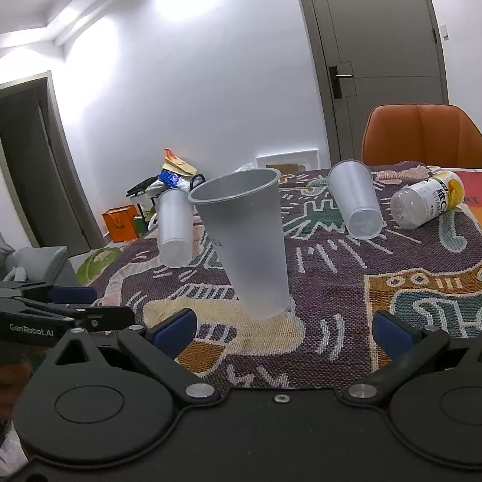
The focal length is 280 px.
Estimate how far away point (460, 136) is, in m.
0.75
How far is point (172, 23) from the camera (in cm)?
143.6
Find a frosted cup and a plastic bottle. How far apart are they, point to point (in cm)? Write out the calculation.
Frosted cup: at (237, 206), depth ≈ 21.2 cm
Plastic bottle: at (415, 204), depth ≈ 36.3 cm
Difference in the image plane ≈ 22.7 cm
Depth difference = 36.3 - 21.2 = 15.1 cm
Straight-line distance = sqrt(difference in the image plane^2 + depth difference^2) = sqrt(22.7^2 + 15.1^2) = 27.3 cm
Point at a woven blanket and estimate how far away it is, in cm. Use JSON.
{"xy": [439, 273], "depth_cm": 29.6}
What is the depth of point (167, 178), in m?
1.94
